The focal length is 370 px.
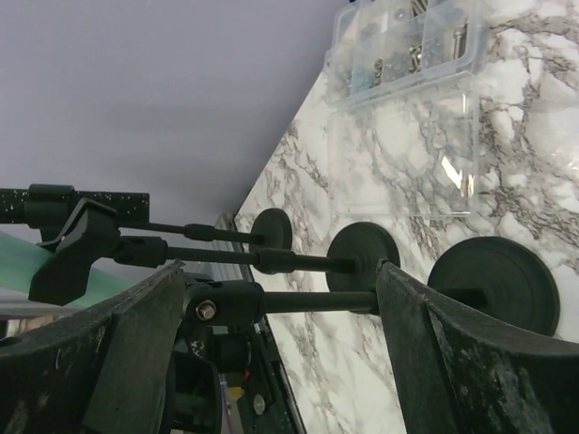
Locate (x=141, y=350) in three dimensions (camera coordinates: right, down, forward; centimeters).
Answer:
(-4.1, 3.7, 10.2)

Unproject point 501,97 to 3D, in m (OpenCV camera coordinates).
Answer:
(0.197, -0.112, 0.337)

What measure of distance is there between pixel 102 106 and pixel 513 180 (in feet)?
1.791

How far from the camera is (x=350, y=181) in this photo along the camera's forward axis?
486 millimetres

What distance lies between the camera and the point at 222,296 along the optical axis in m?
0.167

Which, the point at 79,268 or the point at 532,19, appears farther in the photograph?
the point at 532,19

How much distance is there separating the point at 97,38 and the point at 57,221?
0.256 m

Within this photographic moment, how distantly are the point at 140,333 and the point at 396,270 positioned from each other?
0.083 metres

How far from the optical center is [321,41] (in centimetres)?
58.3

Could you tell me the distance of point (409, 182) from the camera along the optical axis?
40.9 centimetres

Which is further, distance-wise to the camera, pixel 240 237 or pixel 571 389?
pixel 240 237

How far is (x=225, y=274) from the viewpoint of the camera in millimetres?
742

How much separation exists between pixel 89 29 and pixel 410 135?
429mm

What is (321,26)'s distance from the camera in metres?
0.567

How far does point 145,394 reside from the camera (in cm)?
10.4

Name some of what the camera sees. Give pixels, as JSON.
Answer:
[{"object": "clear parts box", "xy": [406, 48]}]

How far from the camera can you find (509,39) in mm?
338
